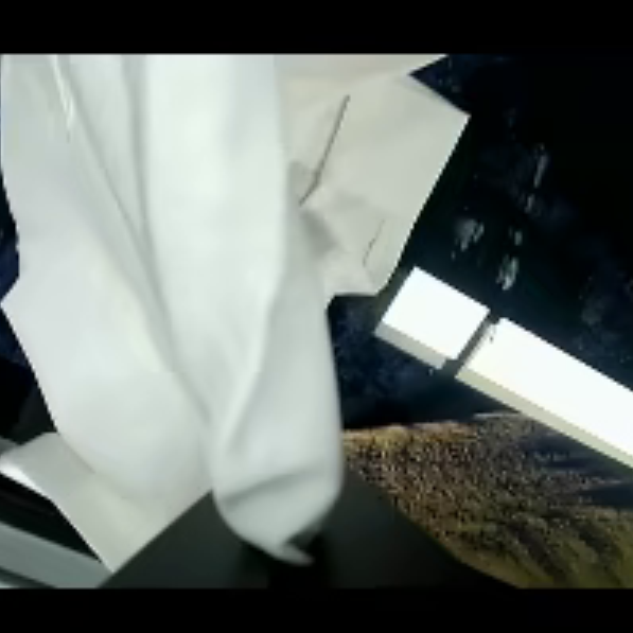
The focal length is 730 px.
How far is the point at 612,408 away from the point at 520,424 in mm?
57

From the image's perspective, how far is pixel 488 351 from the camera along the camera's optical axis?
16.27 inches

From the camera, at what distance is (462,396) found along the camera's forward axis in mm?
420

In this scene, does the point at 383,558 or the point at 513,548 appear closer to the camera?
the point at 383,558

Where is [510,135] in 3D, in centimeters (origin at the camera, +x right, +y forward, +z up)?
(9.6, 37.4, 9.0)

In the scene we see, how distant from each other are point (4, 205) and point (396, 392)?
0.740 ft

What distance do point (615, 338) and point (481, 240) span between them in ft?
0.344

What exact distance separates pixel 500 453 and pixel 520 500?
0.128 ft

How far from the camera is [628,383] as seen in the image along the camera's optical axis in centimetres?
43.7

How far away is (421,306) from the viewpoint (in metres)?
0.396

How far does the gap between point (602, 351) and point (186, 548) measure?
349 mm

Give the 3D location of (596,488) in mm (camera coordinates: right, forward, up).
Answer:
(175, 460, -108)

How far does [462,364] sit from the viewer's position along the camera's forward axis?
1.356 feet

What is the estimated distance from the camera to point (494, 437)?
0.434 m

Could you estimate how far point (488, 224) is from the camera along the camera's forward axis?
1.271ft

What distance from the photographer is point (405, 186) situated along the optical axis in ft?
1.220

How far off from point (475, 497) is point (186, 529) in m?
0.337

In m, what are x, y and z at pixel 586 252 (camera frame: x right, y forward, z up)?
(0.145, 0.403, 0.034)

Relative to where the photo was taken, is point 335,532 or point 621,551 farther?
point 621,551

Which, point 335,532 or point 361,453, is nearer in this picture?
point 335,532

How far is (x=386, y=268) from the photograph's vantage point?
1.264ft
